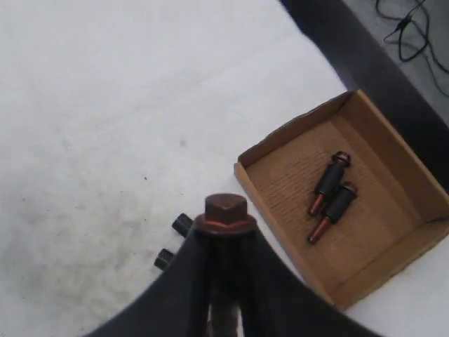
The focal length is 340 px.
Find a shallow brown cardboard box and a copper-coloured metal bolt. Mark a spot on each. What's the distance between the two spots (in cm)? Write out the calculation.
Shallow brown cardboard box: pixel (396, 219), depth ≈ 35.8 cm
Copper-coloured metal bolt: pixel (225, 217), depth ≈ 10.5 cm
Difference in the image plane ≈ 18.4 cm
Depth difference = 35.8 − 10.5 = 25.3 cm
Straight-line distance = √(difference in the image plane² + depth difference²) = √(18.4² + 25.3²) = 31.3 cm
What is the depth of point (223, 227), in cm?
10.6
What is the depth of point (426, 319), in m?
0.335
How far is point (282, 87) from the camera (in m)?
0.395
